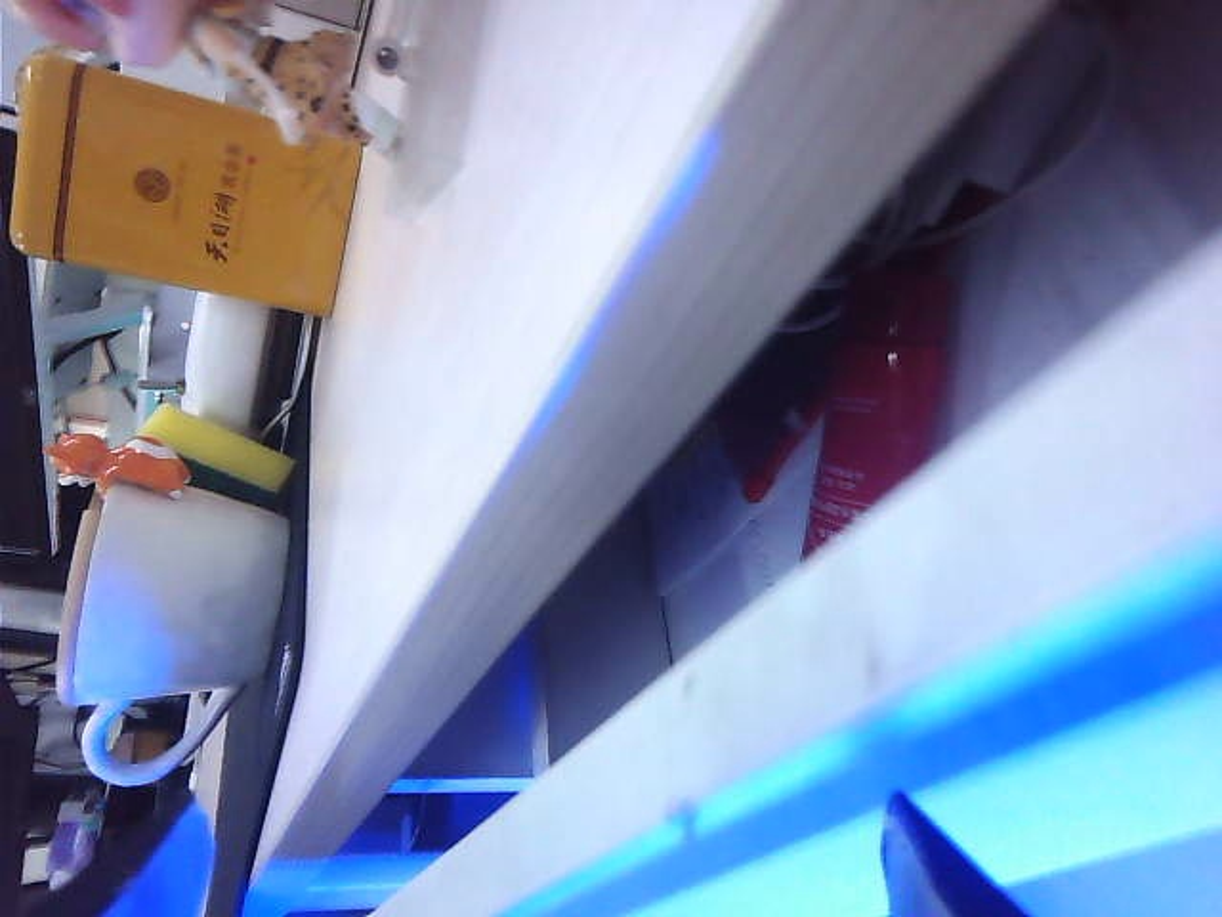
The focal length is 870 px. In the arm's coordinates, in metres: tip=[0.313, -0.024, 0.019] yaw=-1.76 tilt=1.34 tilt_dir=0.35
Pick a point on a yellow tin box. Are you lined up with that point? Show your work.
Yellow tin box: pixel (155, 182)
Where the gripper would land if lowered straight down: (761, 806)
Offset right in the image ≈ -0.257 m
Offset up in the image ≈ 0.257 m
Image right, in the arm's axes = (cos(yaw), sin(yaw)) = (cos(-1.76), sin(-1.76)) = (-0.188, -0.982)
Image up, in the arm's axes = (-sin(yaw), cos(yaw)) = (0.982, -0.188)
Move = offset right * image right + offset up * image up = -0.257 * (-0.188, -0.982) + 0.257 * (0.982, -0.188) = (0.301, 0.204) m
Goal = tip + move = (0.313, -0.024) + (0.301, 0.204) = (0.614, 0.180) m
Length of the move = sqrt(0.301^2 + 0.204^2) = 0.364 m
Lined up (within 0.02 m)? 0.364 >= 0.02, so no
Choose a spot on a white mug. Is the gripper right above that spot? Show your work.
White mug: pixel (176, 581)
Where the gripper would land if lowered straight down: (761, 806)
Offset right in the image ≈ -0.299 m
Offset up in the image ≈ 0.095 m
Image right, in the arm's axes = (cos(yaw), sin(yaw)) = (cos(-1.76), sin(-1.76)) = (-0.188, -0.982)
Image up, in the arm's axes = (-sin(yaw), cos(yaw)) = (0.982, -0.188)
Move = offset right * image right + offset up * image up = -0.299 * (-0.188, -0.982) + 0.095 * (0.982, -0.188) = (0.150, 0.276) m
Goal = tip + move = (0.313, -0.024) + (0.150, 0.276) = (0.463, 0.252) m
Length of the move = sqrt(0.150^2 + 0.276^2) = 0.314 m
Lined up (within 0.02 m)? 0.314 >= 0.02, so no
